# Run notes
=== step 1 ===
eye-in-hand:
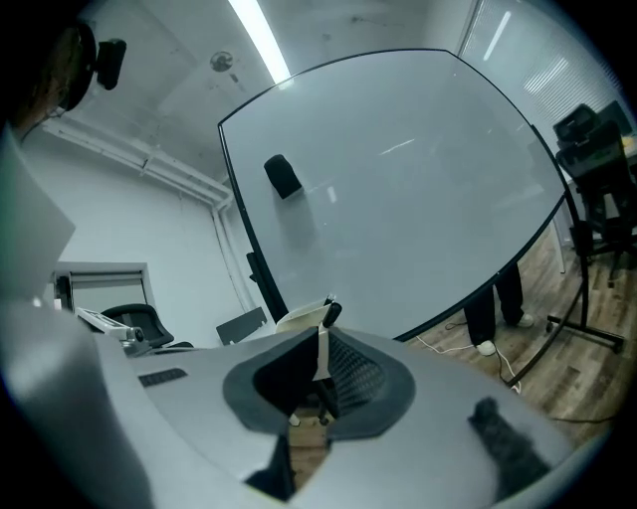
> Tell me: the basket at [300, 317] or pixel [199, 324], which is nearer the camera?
basket at [300, 317]
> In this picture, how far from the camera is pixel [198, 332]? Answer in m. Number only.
1.145
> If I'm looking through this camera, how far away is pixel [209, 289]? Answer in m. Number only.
1.544
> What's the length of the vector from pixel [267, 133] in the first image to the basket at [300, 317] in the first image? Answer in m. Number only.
0.493
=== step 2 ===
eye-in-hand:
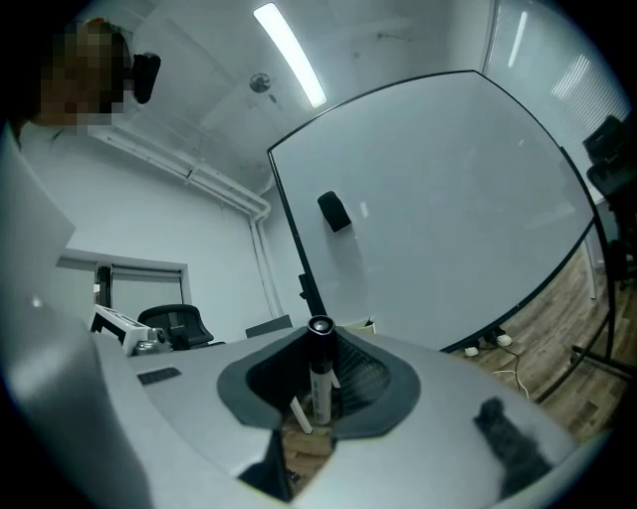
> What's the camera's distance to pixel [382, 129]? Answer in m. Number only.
0.385
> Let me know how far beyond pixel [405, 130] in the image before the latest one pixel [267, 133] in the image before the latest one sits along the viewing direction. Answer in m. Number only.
0.076
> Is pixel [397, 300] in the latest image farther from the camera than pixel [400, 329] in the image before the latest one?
Yes
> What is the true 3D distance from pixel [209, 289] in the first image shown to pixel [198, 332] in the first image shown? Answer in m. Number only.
0.544
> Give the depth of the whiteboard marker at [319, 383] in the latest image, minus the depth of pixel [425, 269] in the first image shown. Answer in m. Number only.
-0.167
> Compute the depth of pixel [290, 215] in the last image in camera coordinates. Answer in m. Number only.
0.471
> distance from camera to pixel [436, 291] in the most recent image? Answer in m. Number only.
0.291
